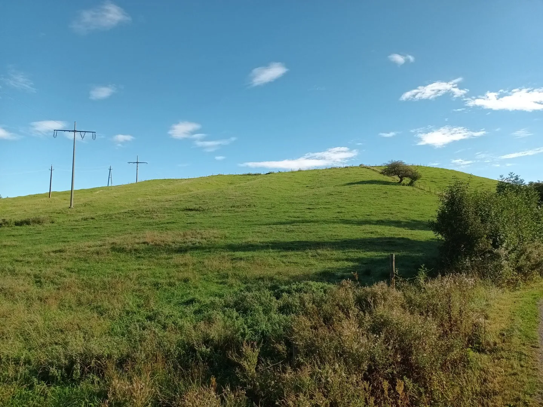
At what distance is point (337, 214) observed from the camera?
34906 millimetres

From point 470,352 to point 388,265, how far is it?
960 centimetres

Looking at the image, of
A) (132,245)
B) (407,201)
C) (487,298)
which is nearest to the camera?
(487,298)

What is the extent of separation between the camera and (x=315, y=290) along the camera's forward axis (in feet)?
40.3

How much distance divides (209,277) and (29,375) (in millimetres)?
8361

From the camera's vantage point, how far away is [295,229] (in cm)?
2820

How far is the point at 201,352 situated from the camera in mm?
8125

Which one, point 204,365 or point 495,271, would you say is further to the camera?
point 495,271

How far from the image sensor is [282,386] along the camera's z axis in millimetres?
5812

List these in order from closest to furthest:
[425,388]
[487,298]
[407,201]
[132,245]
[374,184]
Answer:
[425,388] → [487,298] → [132,245] → [407,201] → [374,184]

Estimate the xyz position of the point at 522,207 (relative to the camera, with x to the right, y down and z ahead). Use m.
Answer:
(12.69, 0.22, 17.12)

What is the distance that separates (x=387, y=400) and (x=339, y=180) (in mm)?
58752

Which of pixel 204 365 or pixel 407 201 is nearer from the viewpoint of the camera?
pixel 204 365

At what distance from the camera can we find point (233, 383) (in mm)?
6859

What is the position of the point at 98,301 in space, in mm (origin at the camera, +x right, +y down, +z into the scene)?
(-6269, 3541, 12258)

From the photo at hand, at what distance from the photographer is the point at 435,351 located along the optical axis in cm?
629

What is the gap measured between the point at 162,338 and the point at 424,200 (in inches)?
1657

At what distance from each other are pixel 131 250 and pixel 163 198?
31246 mm

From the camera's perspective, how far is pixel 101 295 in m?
12.8

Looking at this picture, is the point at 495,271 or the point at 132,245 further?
the point at 132,245

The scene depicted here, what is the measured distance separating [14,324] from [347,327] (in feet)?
32.2

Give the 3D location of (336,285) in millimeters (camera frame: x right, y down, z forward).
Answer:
(2331, 2953, 12141)

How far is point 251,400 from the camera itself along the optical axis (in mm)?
6352
